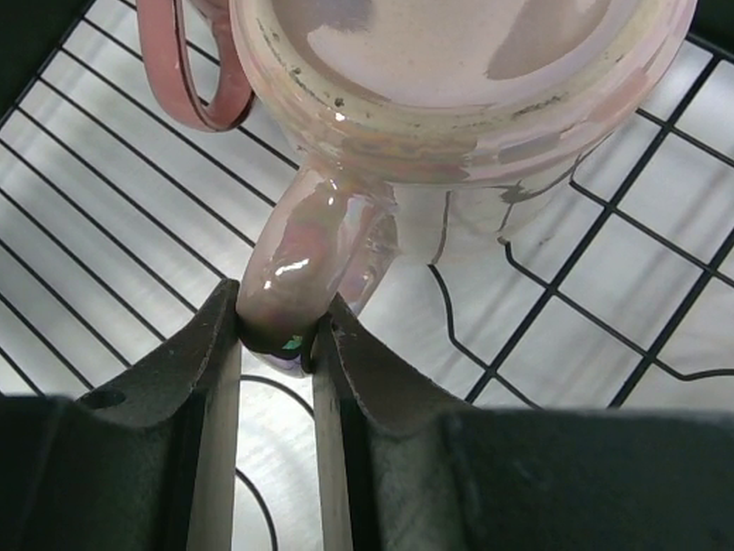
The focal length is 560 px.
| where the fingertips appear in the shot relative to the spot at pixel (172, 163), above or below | below |
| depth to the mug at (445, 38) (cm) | 9.1 |
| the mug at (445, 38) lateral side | right |
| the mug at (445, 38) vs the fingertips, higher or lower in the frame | higher |
